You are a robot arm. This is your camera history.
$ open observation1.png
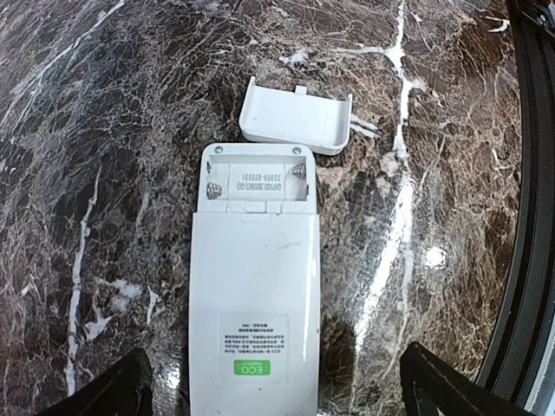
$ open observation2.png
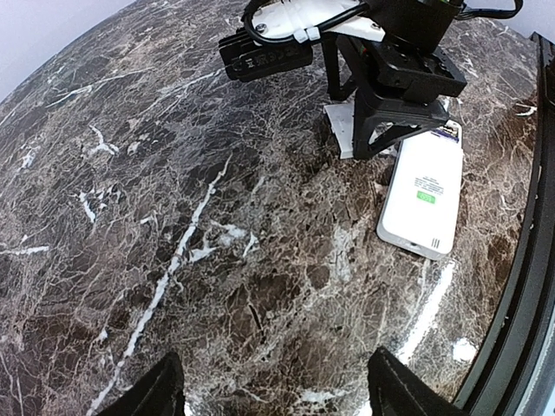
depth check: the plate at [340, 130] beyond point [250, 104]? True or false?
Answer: False
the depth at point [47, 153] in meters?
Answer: Depth: 0.268 meters.
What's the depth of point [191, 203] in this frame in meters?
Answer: The depth is 0.223 meters.
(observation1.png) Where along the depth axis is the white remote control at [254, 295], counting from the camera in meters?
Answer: Around 0.116 meters.
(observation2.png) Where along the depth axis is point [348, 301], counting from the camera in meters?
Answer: Somewhere near 0.181 meters.
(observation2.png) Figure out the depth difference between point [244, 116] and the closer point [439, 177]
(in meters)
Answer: Looks like 0.063 meters.
